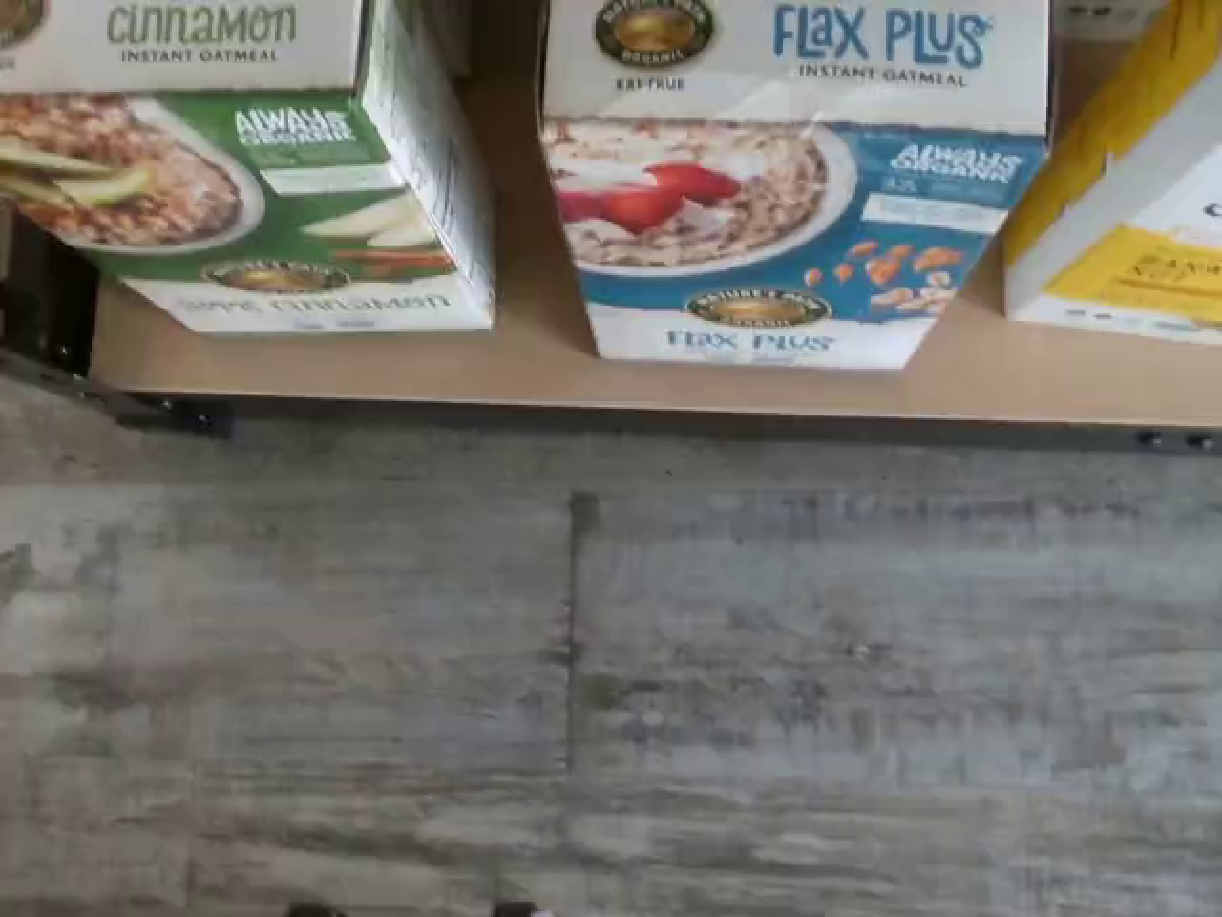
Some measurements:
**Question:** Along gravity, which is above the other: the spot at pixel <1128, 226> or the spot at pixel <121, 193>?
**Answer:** spot at pixel <121, 193>

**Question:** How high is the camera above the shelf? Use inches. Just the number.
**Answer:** 18.8

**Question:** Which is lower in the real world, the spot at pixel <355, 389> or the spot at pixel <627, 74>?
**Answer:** spot at pixel <355, 389>

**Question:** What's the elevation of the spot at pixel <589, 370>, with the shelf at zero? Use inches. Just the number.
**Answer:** 0.0

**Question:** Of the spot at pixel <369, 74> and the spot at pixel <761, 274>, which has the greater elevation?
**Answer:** spot at pixel <369, 74>

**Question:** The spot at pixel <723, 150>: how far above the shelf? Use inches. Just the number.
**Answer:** 7.6

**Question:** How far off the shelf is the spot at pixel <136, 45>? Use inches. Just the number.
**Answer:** 8.0

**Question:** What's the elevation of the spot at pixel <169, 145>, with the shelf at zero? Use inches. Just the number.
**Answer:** 7.3

